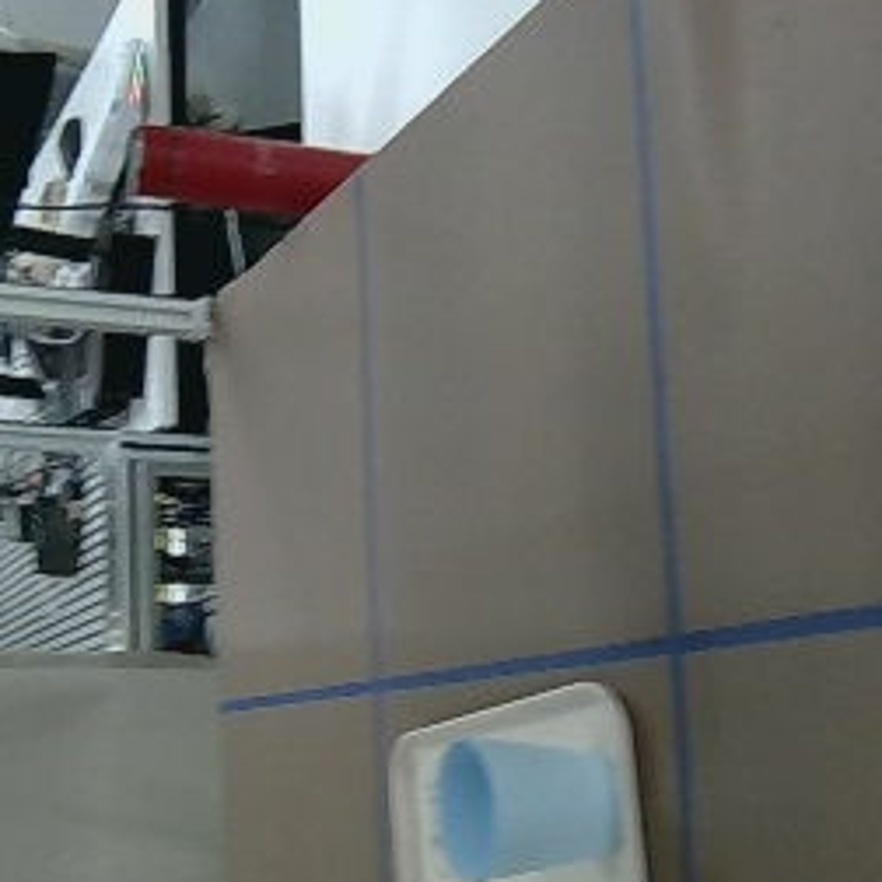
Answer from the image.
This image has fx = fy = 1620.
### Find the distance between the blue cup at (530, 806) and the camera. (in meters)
0.83 meters from the camera.

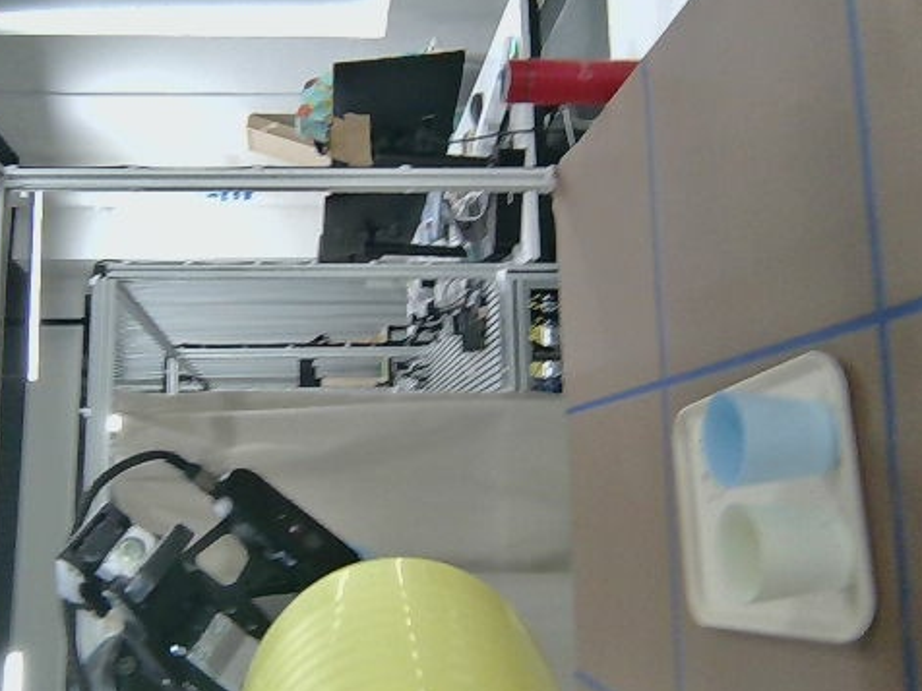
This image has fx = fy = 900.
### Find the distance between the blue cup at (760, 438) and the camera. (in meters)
0.68 meters from the camera.

